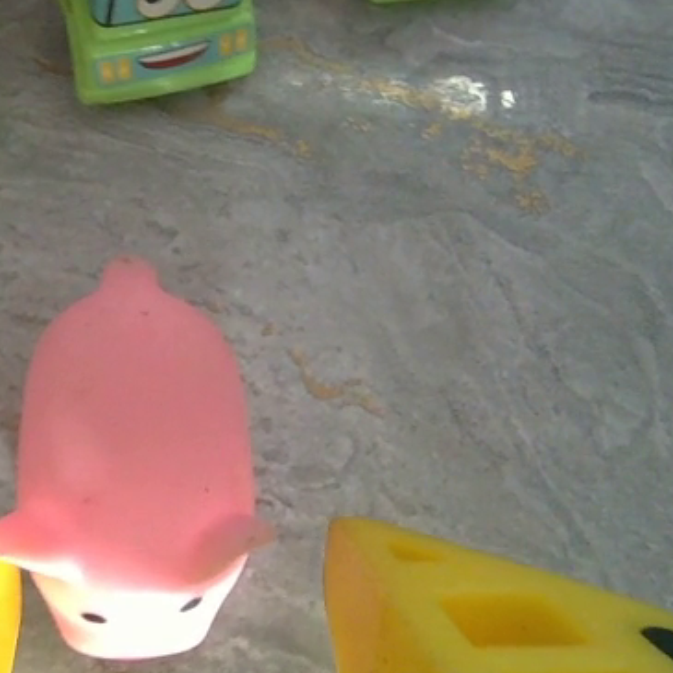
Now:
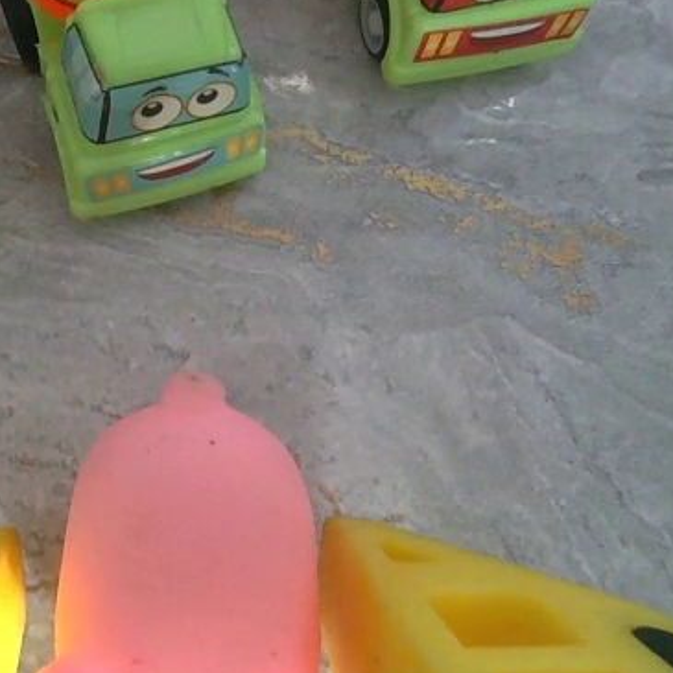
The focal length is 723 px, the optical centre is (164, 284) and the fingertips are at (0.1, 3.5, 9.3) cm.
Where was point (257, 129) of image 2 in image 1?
[247, 28]
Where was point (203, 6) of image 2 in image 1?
out of view
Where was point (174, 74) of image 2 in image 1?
out of view
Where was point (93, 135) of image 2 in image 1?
[101, 17]
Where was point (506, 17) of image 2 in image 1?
out of view
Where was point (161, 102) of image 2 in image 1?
out of view
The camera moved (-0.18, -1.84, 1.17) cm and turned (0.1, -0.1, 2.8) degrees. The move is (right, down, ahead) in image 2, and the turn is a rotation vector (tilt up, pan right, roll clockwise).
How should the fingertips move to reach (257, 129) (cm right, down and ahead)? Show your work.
Same point in image 1: (247, 28)
Lens distortion: small
Corrected for the turn = (247, 28) rotated by (-0.1, 0.1, -2.8) degrees = (236, 26)
Shift in y = 26 − 129 = -103 px
Pixels from centre = 26 − 284 = -258 px
Depth = (focal length × move down − pixels from centre × move ahead) / shift = (723 × (-1.84) − (-258) × 1.17) / (-103) = (-1330.32 − (-301.86)) / (-103) = -1028.46 / (-103) = 10.0 cm
Right of the camera = (x − centre x) × depth / focal length = (257 − 164) × 10.0 / 723 = 1.3 cm
Down from the camera = (y − centre y) × depth / focal length = (129 − 284) × 10.0 / 723 = -2.1 cm
From the fingertips = (right, down, depth) − fingertips = (1.3, -2.1, 10.0) − (0.1, 3.5, 9.3) = (1.2, -5.6, 0.7) cm
If I closed now, would that point be between the fingertips? no
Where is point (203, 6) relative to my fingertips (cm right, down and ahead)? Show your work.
Same point in image 1: out of view, so can't triangulate
Depth by eye ≈ 8.5 cm
Right of the camera = (x − centre x) × depth / focal length = (203 − 164) × 8.5 / 723 = 0.5 cm
Down from the camera = (y − centre y) × depth / focal length = (6 − 284) × 8.5 / 723 = -3.3 cm
From the fingertips = (right, down, depth) − fingertips = (0.5, -3.3, 8.5) − (0.1, 3.5, 9.3) = (0.4, -6.8, -0.8) cm
If I closed now, would that point be between the fingertips? no
